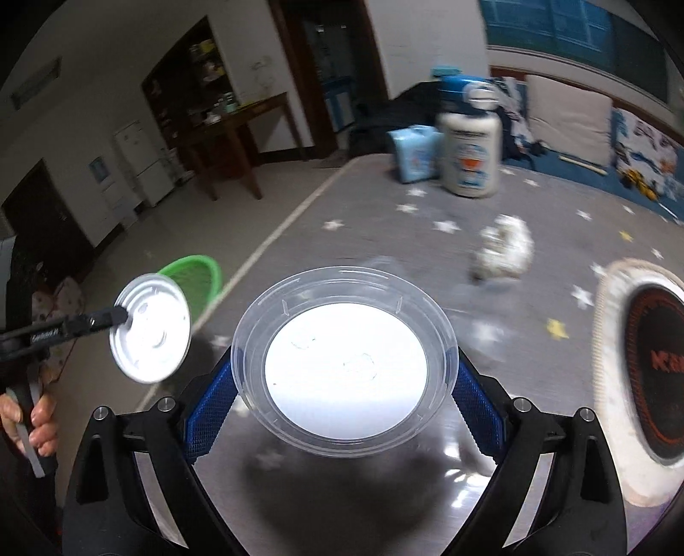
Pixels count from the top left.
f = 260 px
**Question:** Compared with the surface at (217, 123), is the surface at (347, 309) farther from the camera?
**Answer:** nope

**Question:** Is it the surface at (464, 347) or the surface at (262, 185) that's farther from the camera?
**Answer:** the surface at (262, 185)

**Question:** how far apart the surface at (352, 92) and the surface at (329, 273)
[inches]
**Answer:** 146.5 in

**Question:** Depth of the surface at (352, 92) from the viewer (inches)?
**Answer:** 114.6 in

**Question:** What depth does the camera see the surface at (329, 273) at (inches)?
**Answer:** 5.0 in

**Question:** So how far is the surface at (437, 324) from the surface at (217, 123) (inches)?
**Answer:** 87.7 in

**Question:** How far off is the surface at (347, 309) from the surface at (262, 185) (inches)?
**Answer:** 98.1 in

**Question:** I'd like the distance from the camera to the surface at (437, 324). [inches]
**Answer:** 4.4 in

